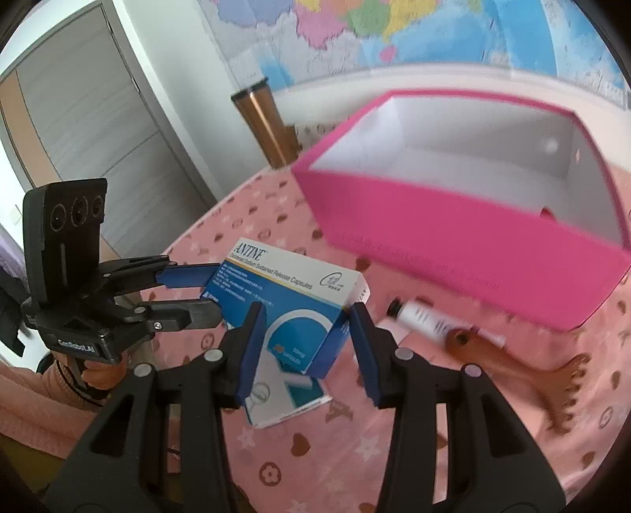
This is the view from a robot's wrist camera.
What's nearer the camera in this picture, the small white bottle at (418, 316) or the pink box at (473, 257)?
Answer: Pretty sure it's the pink box.
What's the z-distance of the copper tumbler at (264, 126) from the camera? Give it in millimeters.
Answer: I'd estimate 447 mm.
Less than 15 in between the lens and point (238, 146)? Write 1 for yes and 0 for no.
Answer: 0
